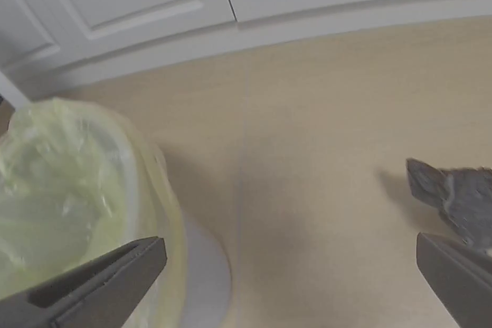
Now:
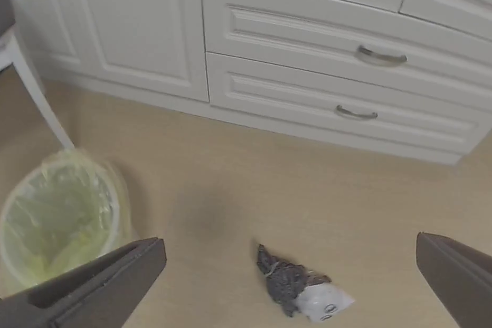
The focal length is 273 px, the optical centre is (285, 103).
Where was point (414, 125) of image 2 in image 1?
out of view
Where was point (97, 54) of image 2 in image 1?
[75, 23]
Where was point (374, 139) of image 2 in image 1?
out of view
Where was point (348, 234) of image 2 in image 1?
out of view
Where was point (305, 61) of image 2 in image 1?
out of view
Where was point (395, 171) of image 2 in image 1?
out of view
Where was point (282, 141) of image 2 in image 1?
[348, 39]
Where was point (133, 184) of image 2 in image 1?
[169, 162]
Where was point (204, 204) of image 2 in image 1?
[280, 149]
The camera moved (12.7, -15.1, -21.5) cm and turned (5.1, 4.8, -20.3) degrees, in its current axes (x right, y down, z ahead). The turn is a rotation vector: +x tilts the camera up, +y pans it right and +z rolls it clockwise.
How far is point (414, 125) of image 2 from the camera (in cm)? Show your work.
Match in image 1: out of view, so can't triangulate
Depth by eye ~ 69.9 cm
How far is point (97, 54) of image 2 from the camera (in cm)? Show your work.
Match in image 1: (75, 23)
Lens distortion: too large to triangulate
Depth by eye ~ 70.3 cm
